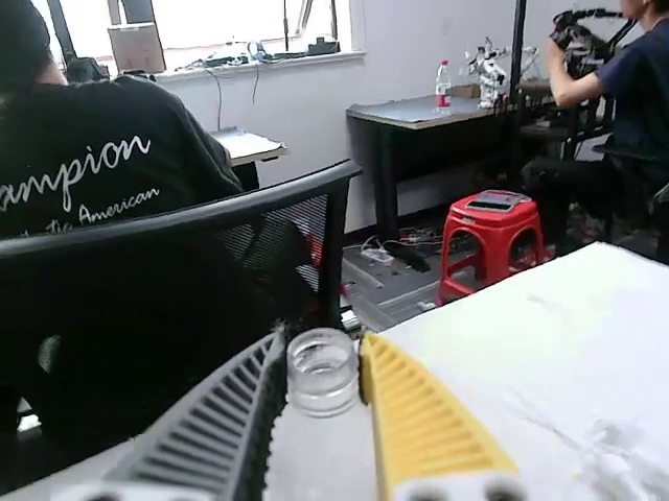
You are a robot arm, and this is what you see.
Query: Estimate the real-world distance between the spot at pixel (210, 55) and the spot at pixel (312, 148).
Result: 57 cm
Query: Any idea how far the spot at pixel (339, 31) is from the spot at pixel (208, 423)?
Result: 225 cm
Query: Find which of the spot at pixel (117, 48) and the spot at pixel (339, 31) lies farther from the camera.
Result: The spot at pixel (339, 31)
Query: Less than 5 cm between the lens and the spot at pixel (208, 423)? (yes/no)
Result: No
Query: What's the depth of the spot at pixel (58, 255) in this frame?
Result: 48 cm
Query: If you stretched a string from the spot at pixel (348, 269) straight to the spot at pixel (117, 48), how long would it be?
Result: 122 cm
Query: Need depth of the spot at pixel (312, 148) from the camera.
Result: 218 cm
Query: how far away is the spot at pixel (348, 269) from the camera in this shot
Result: 205 cm
